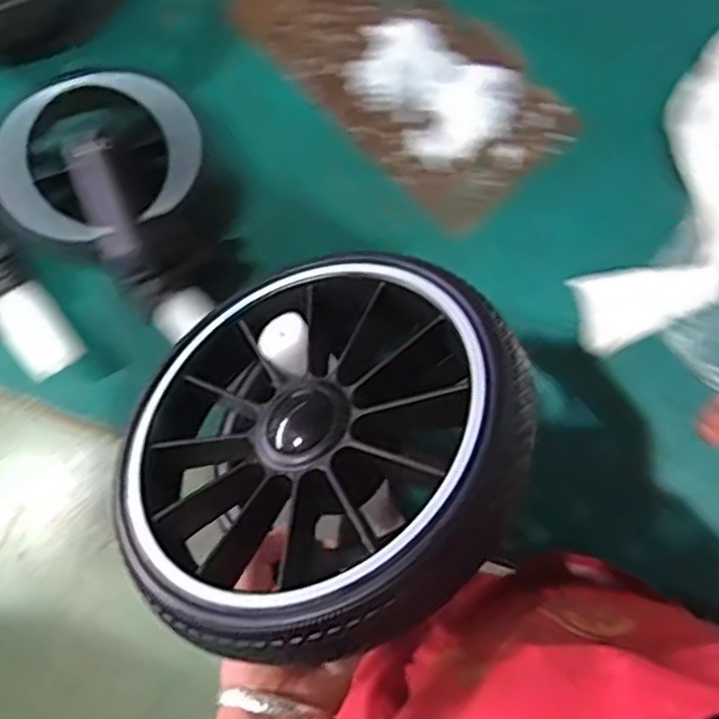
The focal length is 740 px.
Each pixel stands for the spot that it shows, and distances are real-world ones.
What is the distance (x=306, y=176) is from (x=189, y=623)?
0.403 m

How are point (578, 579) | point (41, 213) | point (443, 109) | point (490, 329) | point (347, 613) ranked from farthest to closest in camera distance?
point (443, 109)
point (41, 213)
point (578, 579)
point (490, 329)
point (347, 613)

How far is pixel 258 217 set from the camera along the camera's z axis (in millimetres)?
623

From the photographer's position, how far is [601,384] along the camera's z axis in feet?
1.938

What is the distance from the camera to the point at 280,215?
2.045 feet

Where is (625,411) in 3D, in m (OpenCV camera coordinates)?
(0.211, 0.041, 0.587)

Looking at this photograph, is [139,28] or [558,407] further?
[139,28]

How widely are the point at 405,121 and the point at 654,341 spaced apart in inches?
10.87

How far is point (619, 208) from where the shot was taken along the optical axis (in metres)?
0.618

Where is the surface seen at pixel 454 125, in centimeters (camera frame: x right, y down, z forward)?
(8.0, -19.8, 62.2)

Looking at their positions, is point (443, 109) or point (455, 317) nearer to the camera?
point (455, 317)

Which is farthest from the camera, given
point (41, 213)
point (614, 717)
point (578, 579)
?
point (41, 213)

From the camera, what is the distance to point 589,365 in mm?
593

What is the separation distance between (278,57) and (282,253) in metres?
0.181

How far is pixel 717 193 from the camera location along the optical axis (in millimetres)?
598

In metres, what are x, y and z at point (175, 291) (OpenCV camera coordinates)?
(-0.144, -0.054, 0.576)

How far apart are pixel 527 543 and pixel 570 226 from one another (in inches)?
10.33

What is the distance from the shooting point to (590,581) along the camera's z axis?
0.499 m

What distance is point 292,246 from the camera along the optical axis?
61.5cm

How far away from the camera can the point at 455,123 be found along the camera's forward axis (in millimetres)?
622

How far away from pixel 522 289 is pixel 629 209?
113 mm

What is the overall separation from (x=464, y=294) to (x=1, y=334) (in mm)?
381

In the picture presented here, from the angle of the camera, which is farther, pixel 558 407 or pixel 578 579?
pixel 558 407
